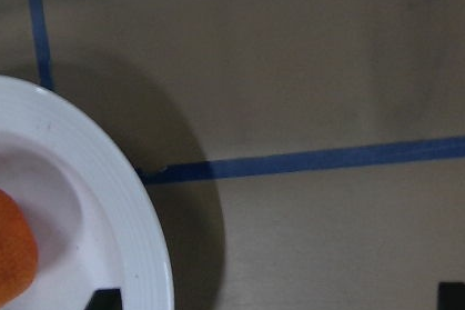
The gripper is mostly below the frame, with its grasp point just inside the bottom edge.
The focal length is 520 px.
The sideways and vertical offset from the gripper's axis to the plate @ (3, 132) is 14.1 centimetres left and 3.2 centimetres up.
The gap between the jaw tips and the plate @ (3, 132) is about 19.3 centimetres.
